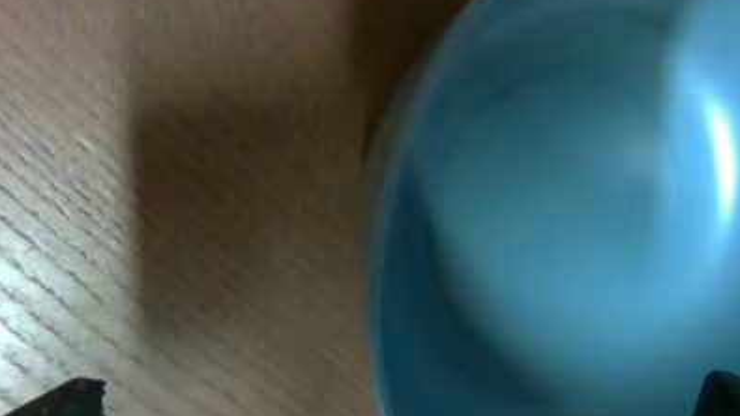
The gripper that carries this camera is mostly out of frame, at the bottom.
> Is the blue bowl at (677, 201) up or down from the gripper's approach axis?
down
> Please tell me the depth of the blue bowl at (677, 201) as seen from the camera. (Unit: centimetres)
20.6
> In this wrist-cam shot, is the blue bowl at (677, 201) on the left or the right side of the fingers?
right
